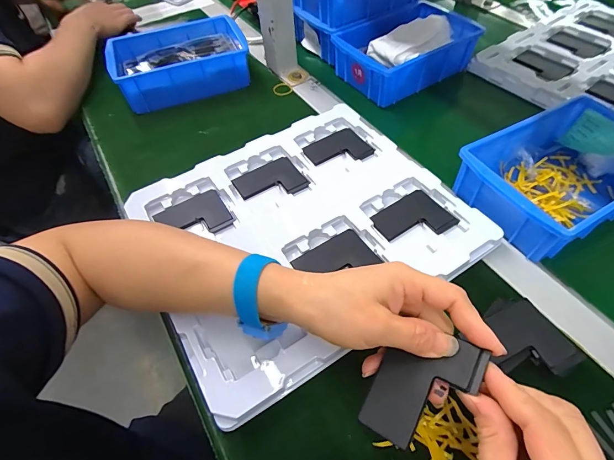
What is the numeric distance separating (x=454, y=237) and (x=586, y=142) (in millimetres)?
229

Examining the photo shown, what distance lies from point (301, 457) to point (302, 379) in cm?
5.5

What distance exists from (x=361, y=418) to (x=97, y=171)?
758 mm

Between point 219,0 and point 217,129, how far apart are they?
50.9 centimetres

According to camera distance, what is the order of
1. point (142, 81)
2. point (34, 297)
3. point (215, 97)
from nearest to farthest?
point (34, 297) < point (142, 81) < point (215, 97)

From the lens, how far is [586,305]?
32.9 centimetres

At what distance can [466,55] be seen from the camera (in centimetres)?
54.5

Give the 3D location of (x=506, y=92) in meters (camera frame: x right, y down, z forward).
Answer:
(0.311, -0.215, 0.541)

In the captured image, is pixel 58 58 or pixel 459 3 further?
pixel 459 3

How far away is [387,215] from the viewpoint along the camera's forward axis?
0.387 m

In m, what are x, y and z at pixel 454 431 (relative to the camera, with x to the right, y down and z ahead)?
(0.114, 0.155, 0.267)

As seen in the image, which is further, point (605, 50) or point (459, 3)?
point (459, 3)

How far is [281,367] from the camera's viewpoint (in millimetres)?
283

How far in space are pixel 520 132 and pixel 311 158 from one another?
24.6 cm

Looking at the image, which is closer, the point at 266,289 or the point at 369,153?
the point at 266,289

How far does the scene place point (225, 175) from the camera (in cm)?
42.2

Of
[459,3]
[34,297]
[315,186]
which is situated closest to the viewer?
[34,297]

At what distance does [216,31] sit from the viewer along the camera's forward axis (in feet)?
1.899

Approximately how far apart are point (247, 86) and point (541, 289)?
0.493 meters

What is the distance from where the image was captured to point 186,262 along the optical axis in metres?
0.270

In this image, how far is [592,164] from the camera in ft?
1.341

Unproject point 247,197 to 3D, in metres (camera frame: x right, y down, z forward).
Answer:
(-0.071, -0.038, 0.409)

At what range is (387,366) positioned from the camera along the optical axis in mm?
238
